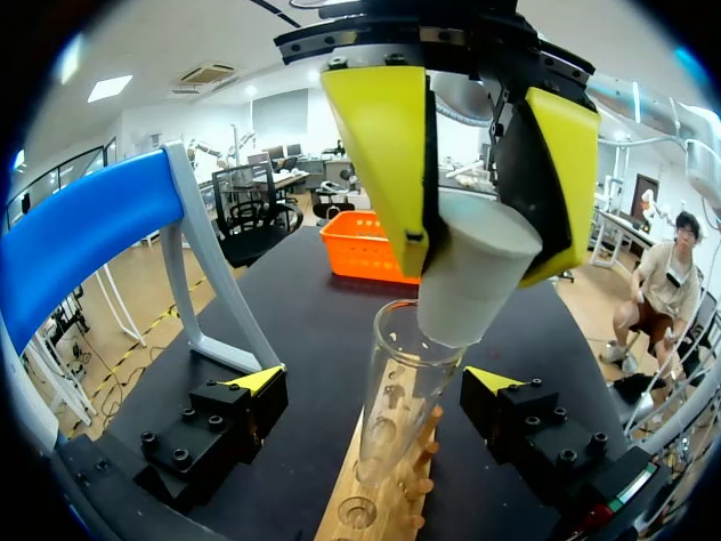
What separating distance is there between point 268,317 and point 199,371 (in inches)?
5.62

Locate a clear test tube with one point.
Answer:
(395, 390)

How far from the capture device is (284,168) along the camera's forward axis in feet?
11.880

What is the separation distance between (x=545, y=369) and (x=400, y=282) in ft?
0.974

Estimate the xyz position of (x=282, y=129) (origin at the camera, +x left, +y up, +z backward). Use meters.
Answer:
(1.885, 3.368, -4.856)

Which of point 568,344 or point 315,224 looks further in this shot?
point 315,224

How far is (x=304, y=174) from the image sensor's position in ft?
7.020

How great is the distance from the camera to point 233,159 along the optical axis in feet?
8.632

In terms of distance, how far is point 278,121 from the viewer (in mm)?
4772

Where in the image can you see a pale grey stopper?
(469, 272)

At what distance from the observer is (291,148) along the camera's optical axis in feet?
16.175

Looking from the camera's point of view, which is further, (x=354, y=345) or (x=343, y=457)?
(x=354, y=345)

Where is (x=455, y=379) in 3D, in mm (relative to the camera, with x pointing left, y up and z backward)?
(-116, -133, -259)

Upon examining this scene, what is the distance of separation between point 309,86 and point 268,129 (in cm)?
148.0

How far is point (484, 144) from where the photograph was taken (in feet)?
13.636

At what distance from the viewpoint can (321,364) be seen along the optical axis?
28.5cm

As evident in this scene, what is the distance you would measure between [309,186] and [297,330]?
5185mm

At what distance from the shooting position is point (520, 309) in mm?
367

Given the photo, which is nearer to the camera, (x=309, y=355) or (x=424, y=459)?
(x=424, y=459)
